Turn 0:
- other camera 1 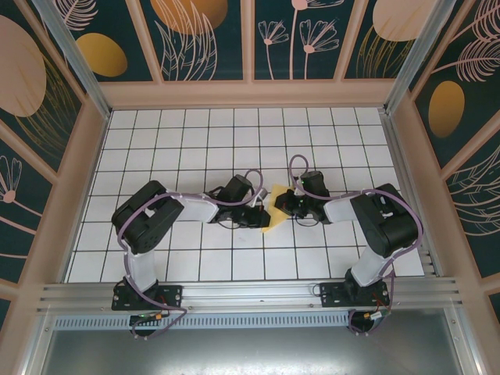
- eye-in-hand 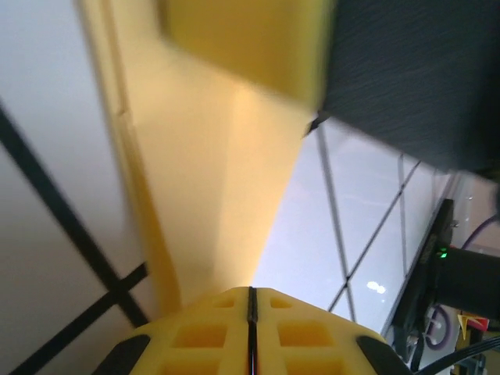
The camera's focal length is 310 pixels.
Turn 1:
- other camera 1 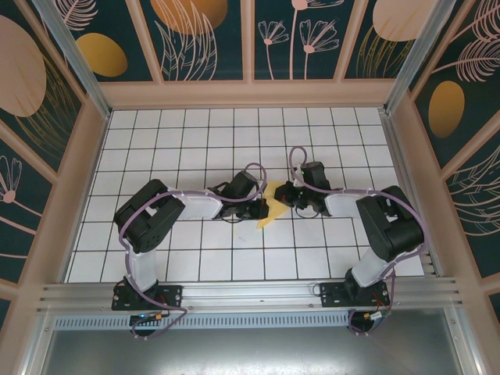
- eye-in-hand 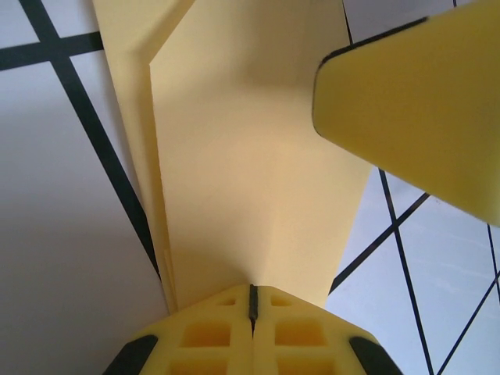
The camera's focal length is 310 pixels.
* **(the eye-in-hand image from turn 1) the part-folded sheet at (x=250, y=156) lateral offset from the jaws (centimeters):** 0.1 to the left
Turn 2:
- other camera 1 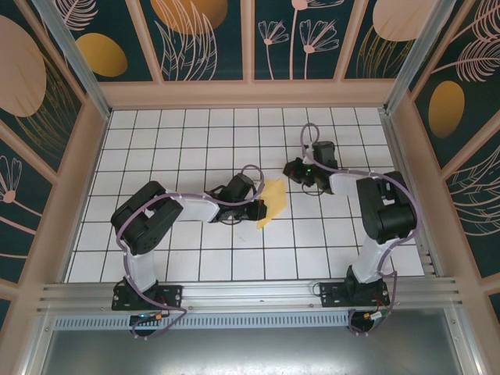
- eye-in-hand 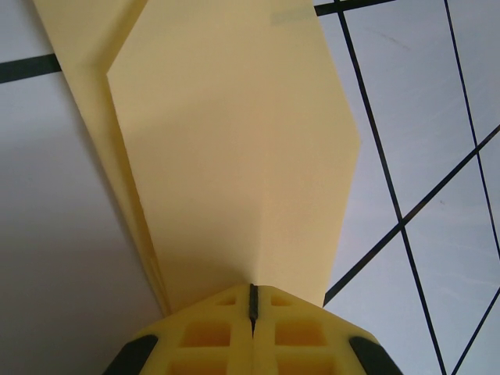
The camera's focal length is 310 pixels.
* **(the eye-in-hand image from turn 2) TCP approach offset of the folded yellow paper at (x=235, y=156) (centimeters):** 1.9
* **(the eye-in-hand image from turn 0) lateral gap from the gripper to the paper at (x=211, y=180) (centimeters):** 1.3 to the left
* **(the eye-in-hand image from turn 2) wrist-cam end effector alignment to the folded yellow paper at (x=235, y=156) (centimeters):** 0.5 to the left / 4.0 up
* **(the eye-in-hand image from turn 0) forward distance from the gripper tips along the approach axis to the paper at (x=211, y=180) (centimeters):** 1.5
